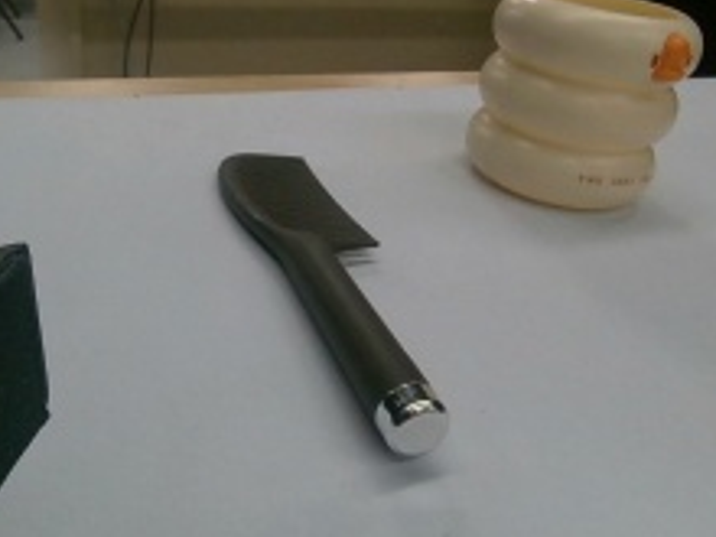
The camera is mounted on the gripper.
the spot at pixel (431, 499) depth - 7.6in
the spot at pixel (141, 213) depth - 12.0in
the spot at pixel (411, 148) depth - 16.6in
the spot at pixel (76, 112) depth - 15.3in
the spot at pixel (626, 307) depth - 11.7in
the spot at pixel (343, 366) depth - 8.6in
